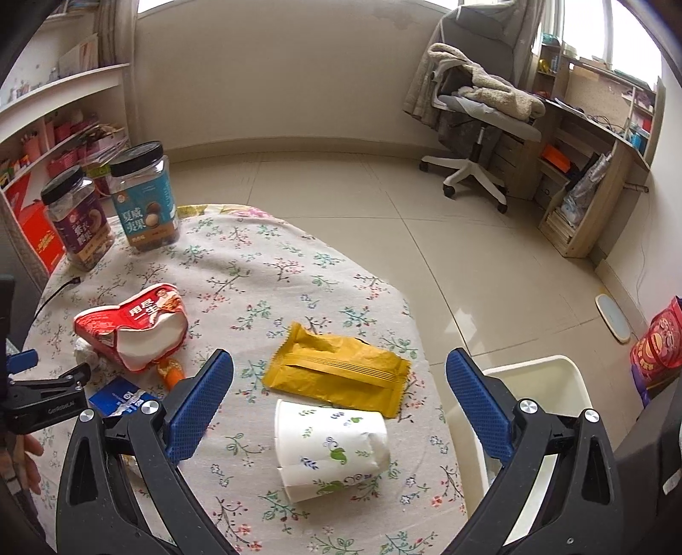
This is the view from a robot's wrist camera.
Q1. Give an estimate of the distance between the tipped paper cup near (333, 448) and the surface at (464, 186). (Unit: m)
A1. Approximately 1.513 m

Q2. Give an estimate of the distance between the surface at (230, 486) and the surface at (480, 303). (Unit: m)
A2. Approximately 0.751 m

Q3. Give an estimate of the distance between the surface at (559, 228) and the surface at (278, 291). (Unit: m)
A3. Approximately 1.402 m

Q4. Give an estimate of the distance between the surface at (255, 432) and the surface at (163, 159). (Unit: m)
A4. Approximately 0.379 m

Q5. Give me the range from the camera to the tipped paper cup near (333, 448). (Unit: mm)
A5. Approximately 153 mm

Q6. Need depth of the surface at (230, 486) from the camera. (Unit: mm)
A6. Approximately 155 mm

